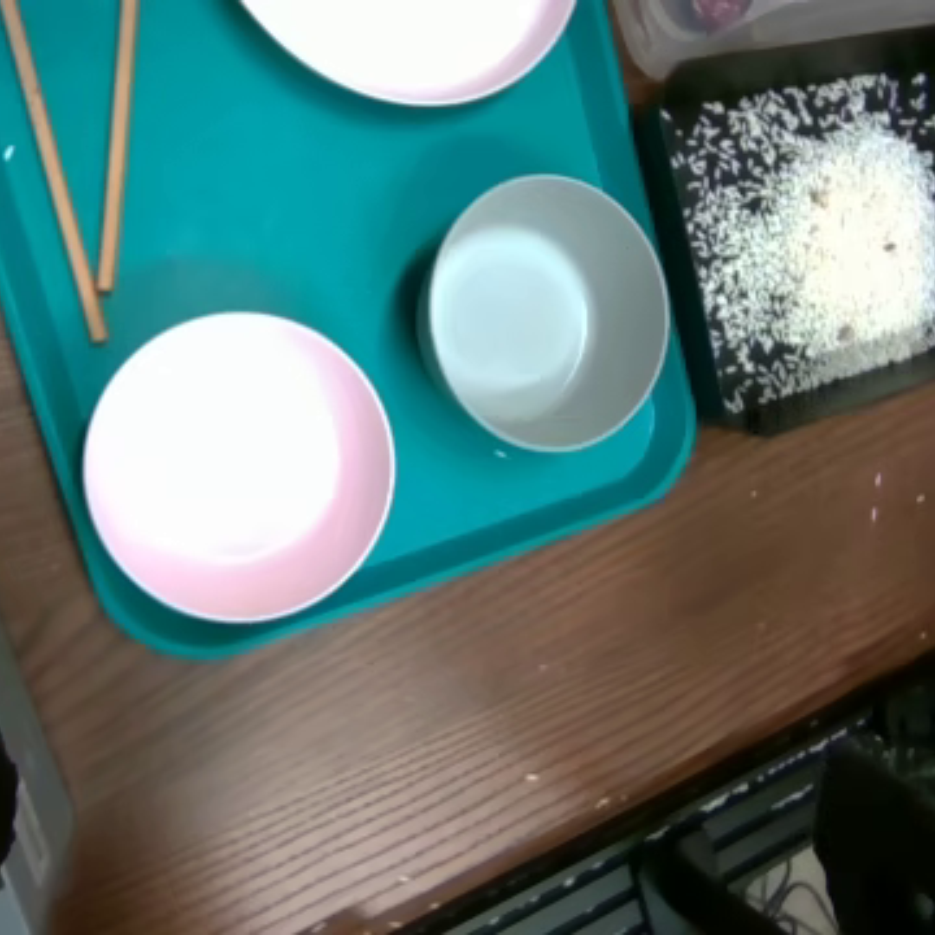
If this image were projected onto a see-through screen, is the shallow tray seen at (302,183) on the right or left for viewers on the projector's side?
left
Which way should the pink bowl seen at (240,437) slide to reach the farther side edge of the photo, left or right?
right
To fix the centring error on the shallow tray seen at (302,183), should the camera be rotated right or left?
left
